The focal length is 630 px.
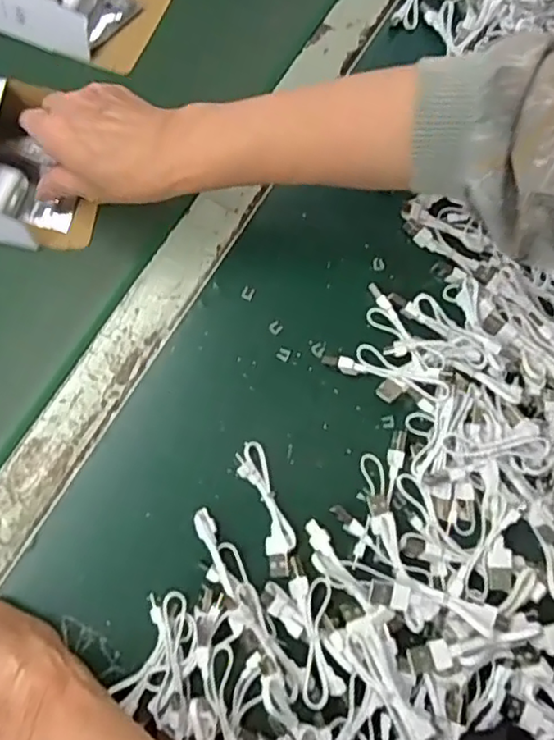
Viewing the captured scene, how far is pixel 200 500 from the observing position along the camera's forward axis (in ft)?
1.336

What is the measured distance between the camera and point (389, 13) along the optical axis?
0.488m

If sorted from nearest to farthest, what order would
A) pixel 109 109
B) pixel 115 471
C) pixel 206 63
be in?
pixel 109 109 → pixel 115 471 → pixel 206 63

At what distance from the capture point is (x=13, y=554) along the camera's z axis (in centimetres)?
39.5

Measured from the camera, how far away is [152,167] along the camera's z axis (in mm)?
351

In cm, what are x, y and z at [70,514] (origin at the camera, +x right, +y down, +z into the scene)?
(-12.8, 8.4, 39.9)

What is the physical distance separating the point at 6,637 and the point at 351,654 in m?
0.187

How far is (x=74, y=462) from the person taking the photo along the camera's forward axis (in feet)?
1.342

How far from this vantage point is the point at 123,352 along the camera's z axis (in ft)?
1.400

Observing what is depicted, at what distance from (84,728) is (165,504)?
0.122 metres

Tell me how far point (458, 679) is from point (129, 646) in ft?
0.603

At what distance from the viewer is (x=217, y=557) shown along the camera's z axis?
0.388 m

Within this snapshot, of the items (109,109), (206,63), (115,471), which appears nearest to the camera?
(109,109)

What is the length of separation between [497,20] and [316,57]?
13.9 cm

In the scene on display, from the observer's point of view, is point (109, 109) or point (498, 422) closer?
point (109, 109)

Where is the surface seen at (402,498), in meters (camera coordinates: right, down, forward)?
(0.077, 0.075, 0.411)

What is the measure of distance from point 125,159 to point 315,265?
0.156 metres

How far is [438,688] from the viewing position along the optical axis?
1.236 feet

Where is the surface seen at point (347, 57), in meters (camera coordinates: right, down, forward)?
(0.057, -0.257, 0.487)

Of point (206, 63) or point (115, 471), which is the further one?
point (206, 63)

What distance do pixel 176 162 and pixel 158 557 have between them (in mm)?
237

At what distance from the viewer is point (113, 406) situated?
1.374 ft
